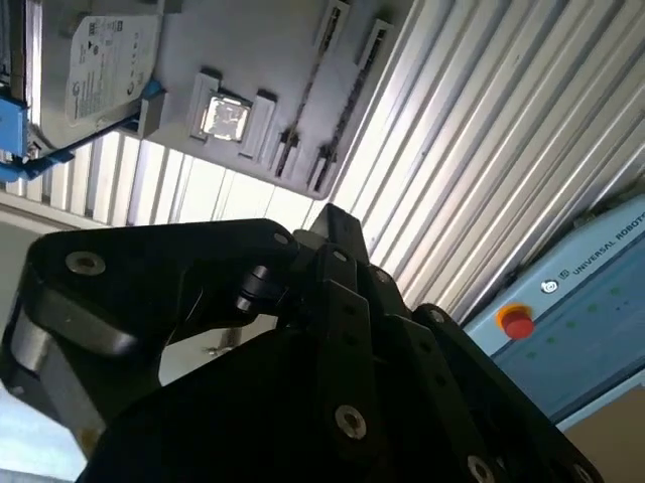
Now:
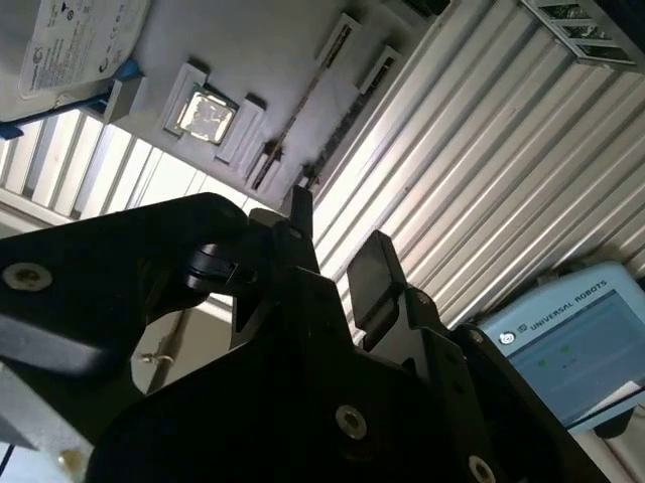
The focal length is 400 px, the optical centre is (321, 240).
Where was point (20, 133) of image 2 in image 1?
[73, 156]
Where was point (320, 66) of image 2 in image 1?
[318, 51]
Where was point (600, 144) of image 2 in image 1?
[618, 72]
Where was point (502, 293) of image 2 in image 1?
[539, 242]
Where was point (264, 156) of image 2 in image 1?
[282, 145]
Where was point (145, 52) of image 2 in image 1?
[164, 71]
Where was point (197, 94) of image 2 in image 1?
[213, 99]
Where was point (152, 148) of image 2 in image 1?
[184, 155]
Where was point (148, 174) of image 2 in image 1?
[184, 179]
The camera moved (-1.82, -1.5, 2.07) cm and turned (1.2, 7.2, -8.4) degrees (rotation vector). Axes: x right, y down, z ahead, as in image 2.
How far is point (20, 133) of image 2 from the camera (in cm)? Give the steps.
Same point in image 1: (73, 156)
Lens distortion: small
With the camera's turn undone = (73, 156) rotated by (-1.2, -7.2, 8.4) degrees = (15, 115)
Disparity in y = 115 - 133 = -18 px
Pixels from centre = 115 - 240 = -125 px
Depth = (focal length * move down - pixels from centre * move ahead) / disparity = (400 * (-1.5) - (-125) * 2.07) / (-18) = (-600 - (-258.75)) / (-18) = -341.25 / (-18) = 19.0 cm
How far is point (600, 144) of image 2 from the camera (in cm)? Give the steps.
Same point in image 1: (618, 72)
Lens distortion: small
With the camera's turn undone = (618, 72) rotated by (-1.2, -7.2, 8.4) degrees = (563, 132)
Disparity in x = 563 - 600 = -37 px
Pixels from centre = 563 - 321 = 242 px
Depth = (focal length * move right - pixels from centre * move ahead) / disparity = (400 * (-1.82) - 242 * 2.07) / (-37) = (-728 - 500.94) / (-37) = -1228.94 / (-37) = 33.2 cm
